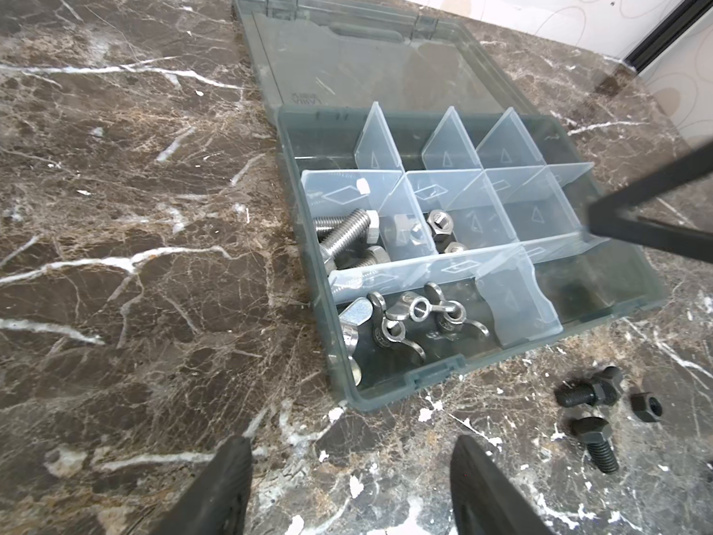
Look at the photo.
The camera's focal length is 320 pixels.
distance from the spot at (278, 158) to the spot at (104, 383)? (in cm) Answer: 18.3 cm
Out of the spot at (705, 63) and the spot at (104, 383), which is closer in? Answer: the spot at (104, 383)
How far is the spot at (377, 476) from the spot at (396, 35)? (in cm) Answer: 44.1 cm
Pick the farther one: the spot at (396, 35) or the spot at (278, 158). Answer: the spot at (396, 35)
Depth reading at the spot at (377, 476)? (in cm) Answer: 19.5 cm
